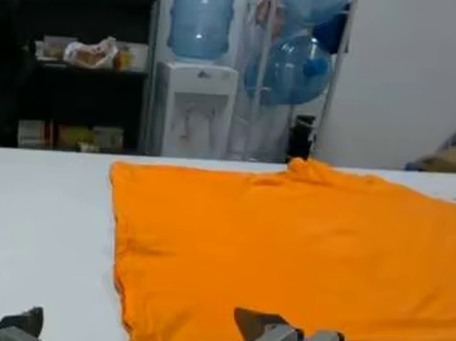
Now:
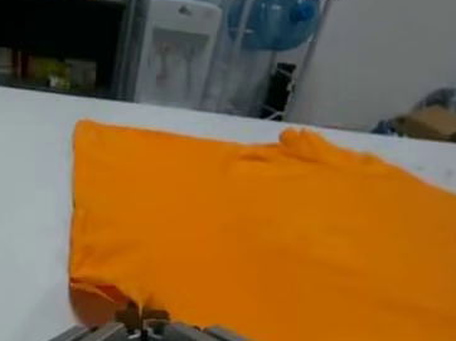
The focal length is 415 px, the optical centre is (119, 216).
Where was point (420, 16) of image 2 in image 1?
[431, 63]
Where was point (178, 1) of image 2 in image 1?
[196, 67]
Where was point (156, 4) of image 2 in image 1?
[176, 71]
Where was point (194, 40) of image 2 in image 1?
[214, 101]
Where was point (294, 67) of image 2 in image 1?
[313, 118]
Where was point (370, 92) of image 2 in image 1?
[393, 136]
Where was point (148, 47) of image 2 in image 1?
[171, 110]
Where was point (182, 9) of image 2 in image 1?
[200, 74]
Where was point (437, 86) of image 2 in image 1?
out of view
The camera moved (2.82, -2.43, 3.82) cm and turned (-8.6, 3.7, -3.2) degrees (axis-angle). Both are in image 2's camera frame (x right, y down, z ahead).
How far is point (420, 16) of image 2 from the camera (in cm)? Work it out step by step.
In image 1: (431, 63)
Lens distortion: small
Corrected for the turn = (431, 63) rotated by (8.6, -3.7, 3.2) degrees = (419, 15)
Disparity in x = 419 - 420 = -1 px, too small to triangulate
Depth by eye: about 206.0 cm
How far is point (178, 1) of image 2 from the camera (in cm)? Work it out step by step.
In image 1: (196, 67)
Lens distortion: small
Corrected for the turn = (196, 67) rotated by (8.6, -3.7, 3.2) degrees = (183, -2)
Disparity in x = 183 - 178 = 5 px, too small to triangulate
Depth by eye: about 155.7 cm
